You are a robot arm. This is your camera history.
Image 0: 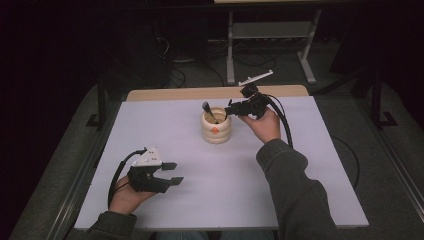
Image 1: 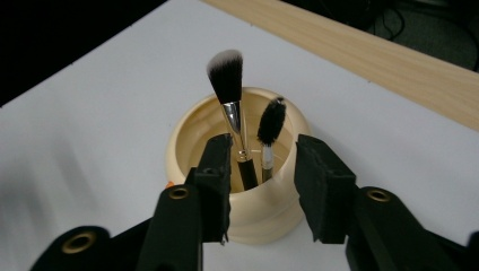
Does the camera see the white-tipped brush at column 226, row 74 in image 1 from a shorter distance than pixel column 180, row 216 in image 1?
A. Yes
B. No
B
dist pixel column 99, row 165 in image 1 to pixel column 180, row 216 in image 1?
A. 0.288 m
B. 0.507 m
A
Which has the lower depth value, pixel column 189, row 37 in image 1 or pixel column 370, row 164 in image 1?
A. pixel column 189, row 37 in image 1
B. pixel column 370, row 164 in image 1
B
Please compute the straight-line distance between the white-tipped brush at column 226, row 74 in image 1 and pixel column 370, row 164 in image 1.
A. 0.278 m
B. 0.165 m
B
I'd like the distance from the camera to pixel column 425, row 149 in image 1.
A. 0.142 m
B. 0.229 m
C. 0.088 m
B
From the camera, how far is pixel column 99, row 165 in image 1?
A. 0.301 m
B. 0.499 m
A
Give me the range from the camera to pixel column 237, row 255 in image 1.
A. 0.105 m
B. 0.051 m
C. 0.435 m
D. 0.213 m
D
